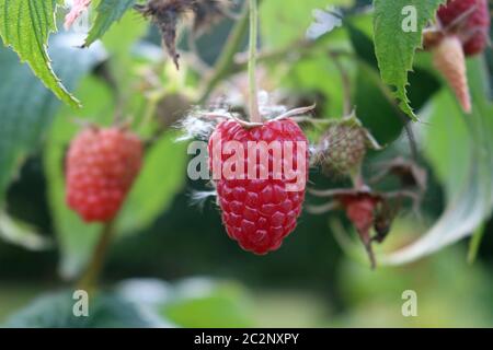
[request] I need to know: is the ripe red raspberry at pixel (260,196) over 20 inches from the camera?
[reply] no
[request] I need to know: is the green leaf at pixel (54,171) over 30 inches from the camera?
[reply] no
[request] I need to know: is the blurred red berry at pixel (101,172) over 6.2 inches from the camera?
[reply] yes
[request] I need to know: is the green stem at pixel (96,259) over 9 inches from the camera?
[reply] yes
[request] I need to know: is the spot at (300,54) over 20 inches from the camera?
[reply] no
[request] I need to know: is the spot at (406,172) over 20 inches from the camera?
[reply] no
